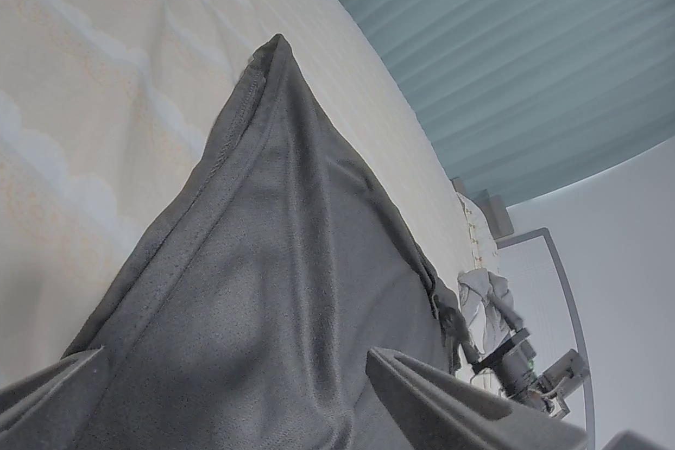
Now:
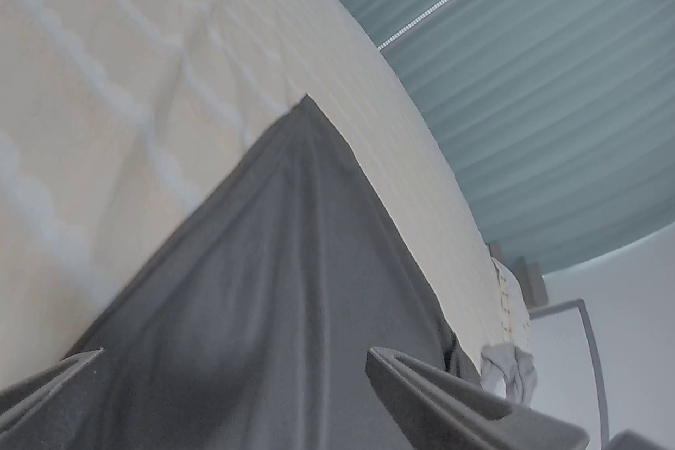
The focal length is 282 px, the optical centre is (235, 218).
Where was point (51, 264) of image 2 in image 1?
[76, 218]
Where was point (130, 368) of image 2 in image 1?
[175, 312]
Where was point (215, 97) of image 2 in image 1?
[200, 41]
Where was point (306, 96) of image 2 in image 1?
[280, 37]
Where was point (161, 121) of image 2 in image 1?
[155, 66]
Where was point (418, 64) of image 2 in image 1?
[374, 8]
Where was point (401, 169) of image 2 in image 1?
[370, 108]
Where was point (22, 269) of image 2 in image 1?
[46, 228]
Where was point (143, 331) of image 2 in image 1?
[181, 273]
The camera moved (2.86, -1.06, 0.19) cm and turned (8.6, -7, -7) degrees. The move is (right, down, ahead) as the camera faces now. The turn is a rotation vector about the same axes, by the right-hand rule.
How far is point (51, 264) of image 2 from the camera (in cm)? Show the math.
Match in image 1: (76, 218)
Lens distortion: too large to triangulate
Estimated depth ≈ 10.8 cm
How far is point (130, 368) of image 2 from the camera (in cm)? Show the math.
Match in image 1: (175, 312)
Lens distortion: too large to triangulate
Estimated depth ≈ 11.0 cm
